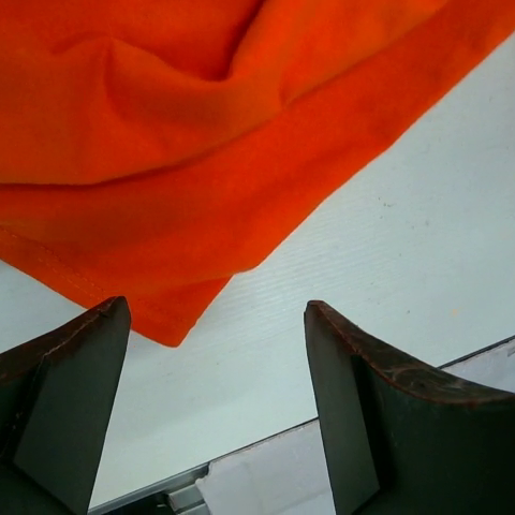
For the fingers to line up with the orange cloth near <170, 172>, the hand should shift 21mm left.
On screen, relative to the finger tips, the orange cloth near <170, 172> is higher.
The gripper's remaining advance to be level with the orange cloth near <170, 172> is 62mm.
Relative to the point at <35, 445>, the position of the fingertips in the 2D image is higher.
